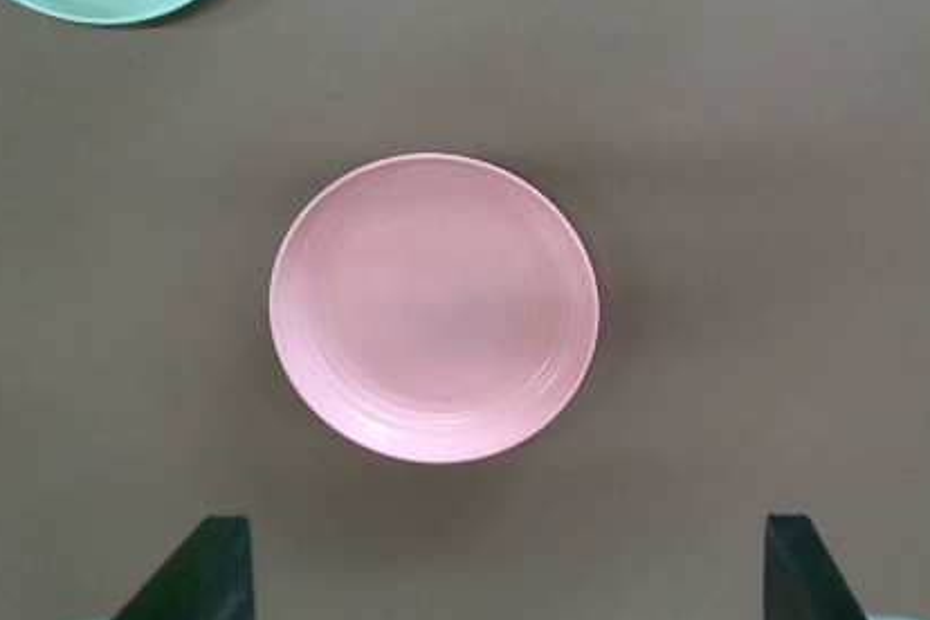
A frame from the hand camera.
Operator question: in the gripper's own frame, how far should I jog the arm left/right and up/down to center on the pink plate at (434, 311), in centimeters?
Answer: Left by 7.3 centimeters, then down by 3.8 centimeters
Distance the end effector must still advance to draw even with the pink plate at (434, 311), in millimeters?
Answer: 381 millimeters
